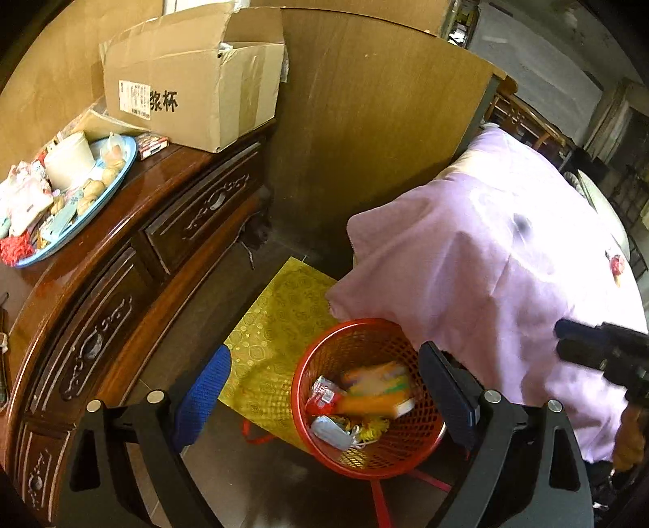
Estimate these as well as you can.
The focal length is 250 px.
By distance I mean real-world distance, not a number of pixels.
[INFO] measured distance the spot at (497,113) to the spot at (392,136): 1140 mm
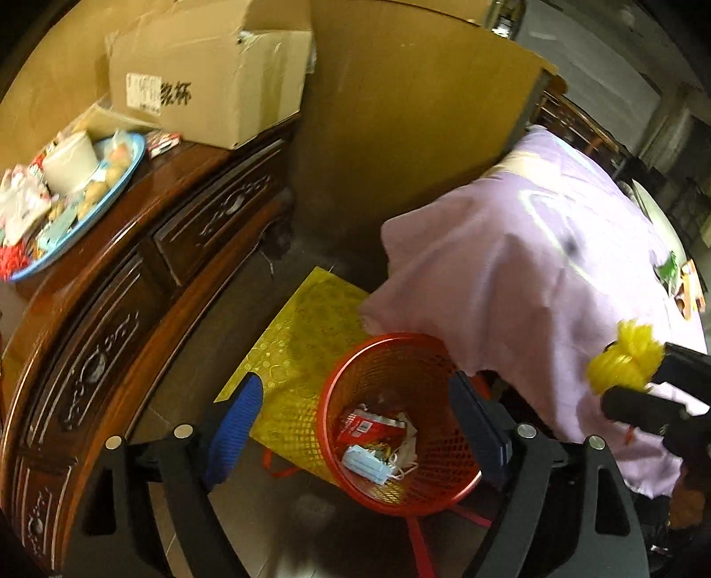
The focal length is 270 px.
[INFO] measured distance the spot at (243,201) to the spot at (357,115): 279 mm
